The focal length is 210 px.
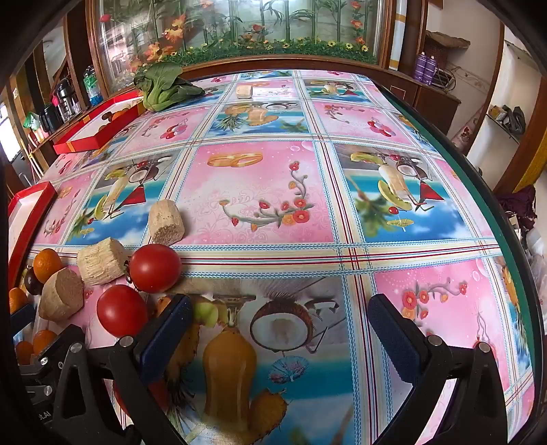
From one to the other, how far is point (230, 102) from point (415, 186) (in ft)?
1.002

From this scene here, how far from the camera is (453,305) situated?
0.341 feet

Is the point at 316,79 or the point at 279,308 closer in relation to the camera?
the point at 279,308

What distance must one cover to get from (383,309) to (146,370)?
105 mm

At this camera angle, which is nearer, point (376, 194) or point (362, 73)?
point (376, 194)

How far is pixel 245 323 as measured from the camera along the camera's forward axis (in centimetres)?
10.6

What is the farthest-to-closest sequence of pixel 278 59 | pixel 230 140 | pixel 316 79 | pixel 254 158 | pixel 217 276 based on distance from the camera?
pixel 278 59 > pixel 316 79 > pixel 230 140 > pixel 254 158 > pixel 217 276

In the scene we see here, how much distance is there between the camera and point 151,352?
6.0 cm

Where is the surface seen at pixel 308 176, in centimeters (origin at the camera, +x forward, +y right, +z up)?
(17.5, 2.6, 5.0)

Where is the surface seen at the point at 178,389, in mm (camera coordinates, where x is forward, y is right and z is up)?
(81, -54, -82)

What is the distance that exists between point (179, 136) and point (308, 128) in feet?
0.540

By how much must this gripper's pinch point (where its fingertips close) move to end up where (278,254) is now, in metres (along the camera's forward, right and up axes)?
(0.002, -0.002, 0.025)

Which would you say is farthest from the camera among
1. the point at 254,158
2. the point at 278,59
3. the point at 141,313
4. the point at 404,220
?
the point at 278,59

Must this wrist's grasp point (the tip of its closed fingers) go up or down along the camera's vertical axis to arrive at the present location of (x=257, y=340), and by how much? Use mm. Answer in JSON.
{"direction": "down", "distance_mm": 19}

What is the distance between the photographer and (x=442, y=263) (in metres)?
0.124

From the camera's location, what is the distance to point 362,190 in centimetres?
16.6

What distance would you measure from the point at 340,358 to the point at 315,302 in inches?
1.40

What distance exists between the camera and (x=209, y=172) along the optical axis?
0.591 ft

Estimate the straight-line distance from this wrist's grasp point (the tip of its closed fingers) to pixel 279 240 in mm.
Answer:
34

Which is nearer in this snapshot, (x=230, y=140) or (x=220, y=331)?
(x=220, y=331)

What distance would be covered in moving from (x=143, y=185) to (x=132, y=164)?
0.060 metres

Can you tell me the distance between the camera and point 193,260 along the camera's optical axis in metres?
0.129

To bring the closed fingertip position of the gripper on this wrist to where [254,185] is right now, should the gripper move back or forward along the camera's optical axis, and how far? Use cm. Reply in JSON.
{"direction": "forward", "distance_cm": 3.9}

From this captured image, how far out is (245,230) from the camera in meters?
0.143

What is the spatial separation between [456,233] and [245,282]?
184 millimetres

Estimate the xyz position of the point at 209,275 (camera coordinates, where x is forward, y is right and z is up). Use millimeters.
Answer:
(123, -43, -24)

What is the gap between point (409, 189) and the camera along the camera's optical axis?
16.9cm
